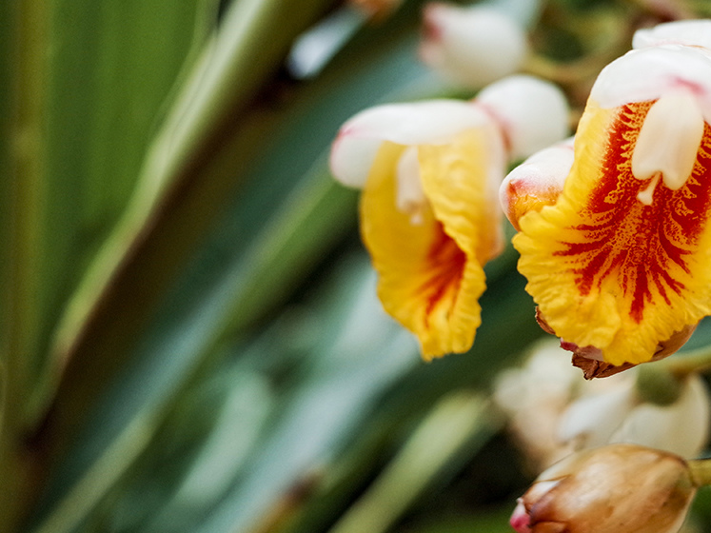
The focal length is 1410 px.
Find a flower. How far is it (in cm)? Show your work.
Position in the image: (640, 203)
Edges: (583, 349), (701, 49)
Span in the image = √((701 - 583)² + (349 - 49)²) = 322 px
Real span ≈ 4.4 cm
Depth = focal length · real span / span in the image = 1410 · 4.4 / 322 = 19.3 cm
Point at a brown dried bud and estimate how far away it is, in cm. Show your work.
Position in the image: (608, 504)
Edges: (511, 522), (694, 488)
Span in the image = √((694 - 511)² + (522 - 488)²) = 186 px
Real span ≈ 2.7 cm
Depth = focal length · real span / span in the image = 1410 · 2.7 / 186 = 20.5 cm
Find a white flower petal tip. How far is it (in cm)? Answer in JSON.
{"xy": [687, 77], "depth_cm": 18.6}
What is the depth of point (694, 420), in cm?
25.4
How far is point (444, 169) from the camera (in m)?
0.231
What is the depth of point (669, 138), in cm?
19.0
